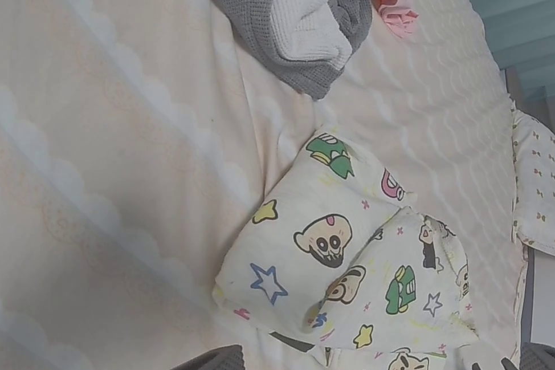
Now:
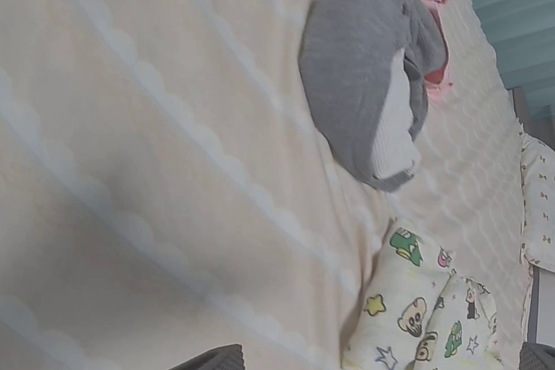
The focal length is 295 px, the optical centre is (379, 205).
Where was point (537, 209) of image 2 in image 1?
[530, 186]
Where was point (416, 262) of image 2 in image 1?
[340, 172]
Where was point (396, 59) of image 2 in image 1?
out of view
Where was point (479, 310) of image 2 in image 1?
[442, 259]
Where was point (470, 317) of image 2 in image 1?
[429, 265]
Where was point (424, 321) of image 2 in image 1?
[348, 251]
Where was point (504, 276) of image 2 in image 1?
[490, 248]
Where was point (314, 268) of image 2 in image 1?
[184, 153]
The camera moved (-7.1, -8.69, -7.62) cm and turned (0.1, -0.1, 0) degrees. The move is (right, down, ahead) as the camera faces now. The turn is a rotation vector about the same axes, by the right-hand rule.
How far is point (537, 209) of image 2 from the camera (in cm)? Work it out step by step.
Same point in image 1: (530, 186)
Lens distortion: too large to triangulate
Estimated depth ~ 110.9 cm
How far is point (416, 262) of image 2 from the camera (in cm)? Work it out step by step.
Same point in image 1: (340, 172)
Lens distortion: small
Corrected for the turn = (340, 172) rotated by (-0.1, 0.1, 0) degrees = (341, 173)
Disparity in y = 173 - 262 = -89 px
Pixels from centre = 173 - 205 = -32 px
Depth = (focal length * move down - pixels from centre * move ahead) / disparity = (295 * (-8.69) - (-32) * (-7.62)) / (-89) = (-2563.55 - 243.84) / (-89) = -2807.39 / (-89) = 31.5 cm
